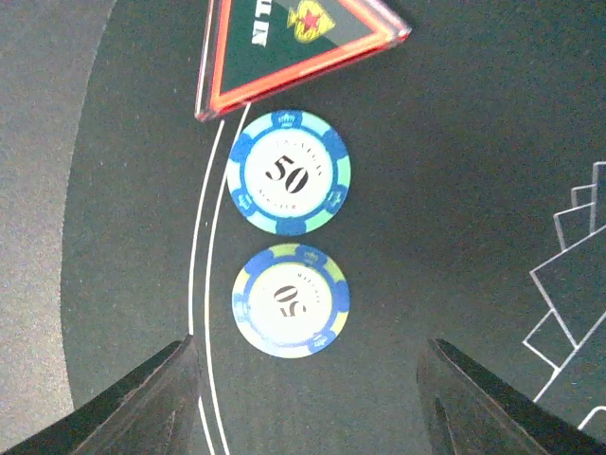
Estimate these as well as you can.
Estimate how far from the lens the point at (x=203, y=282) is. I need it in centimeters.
about 12.7 centimeters
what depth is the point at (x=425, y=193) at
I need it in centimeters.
about 12.4 centimeters
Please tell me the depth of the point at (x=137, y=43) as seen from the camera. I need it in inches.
about 4.6 inches
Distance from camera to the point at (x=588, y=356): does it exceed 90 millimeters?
yes
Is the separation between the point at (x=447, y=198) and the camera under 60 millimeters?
no
